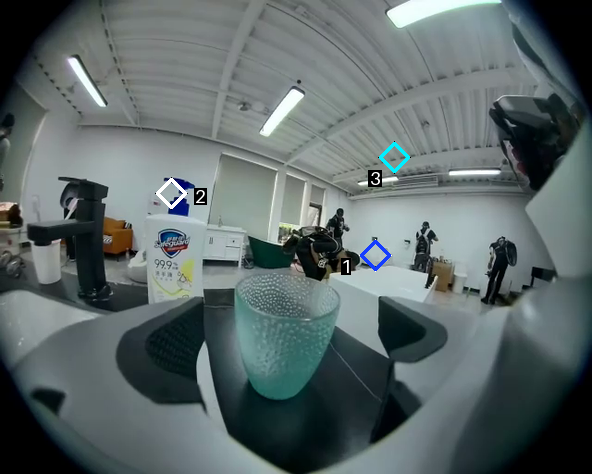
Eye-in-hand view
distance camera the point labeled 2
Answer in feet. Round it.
7 ft
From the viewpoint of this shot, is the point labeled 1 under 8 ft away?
no
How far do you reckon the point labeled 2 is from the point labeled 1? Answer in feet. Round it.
19 ft
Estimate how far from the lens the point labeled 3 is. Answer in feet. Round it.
8 ft
